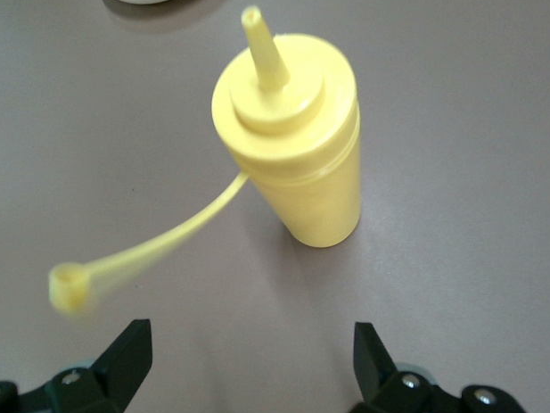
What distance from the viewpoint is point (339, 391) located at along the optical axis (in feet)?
0.813

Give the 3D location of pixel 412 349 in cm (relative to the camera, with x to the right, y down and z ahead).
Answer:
(9.8, 10.2, 24.5)

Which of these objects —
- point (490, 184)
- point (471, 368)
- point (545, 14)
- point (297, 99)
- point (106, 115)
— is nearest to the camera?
point (297, 99)

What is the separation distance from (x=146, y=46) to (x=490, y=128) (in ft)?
1.216

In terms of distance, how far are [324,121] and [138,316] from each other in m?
0.254

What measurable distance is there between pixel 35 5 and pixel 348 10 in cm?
43.3

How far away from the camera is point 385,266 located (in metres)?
0.266

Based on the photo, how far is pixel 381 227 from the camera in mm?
276

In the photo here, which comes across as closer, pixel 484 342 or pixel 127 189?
pixel 484 342

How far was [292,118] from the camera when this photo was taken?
128 mm

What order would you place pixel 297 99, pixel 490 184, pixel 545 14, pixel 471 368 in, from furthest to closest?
1. pixel 545 14
2. pixel 490 184
3. pixel 471 368
4. pixel 297 99

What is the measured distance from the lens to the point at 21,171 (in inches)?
15.26

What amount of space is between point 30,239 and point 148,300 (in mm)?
157

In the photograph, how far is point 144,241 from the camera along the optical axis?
1.060ft

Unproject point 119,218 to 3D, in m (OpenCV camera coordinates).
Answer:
(-0.152, 0.011, 0.338)

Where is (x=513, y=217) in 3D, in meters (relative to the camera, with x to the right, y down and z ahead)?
(0.179, 0.008, 0.255)

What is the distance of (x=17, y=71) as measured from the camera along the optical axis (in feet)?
1.449

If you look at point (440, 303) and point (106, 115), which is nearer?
point (440, 303)

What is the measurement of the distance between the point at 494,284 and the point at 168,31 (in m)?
0.415

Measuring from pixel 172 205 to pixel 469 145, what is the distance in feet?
0.872

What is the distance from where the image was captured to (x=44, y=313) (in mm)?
324

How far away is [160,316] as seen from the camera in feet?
0.974

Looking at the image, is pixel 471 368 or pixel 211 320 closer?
pixel 471 368
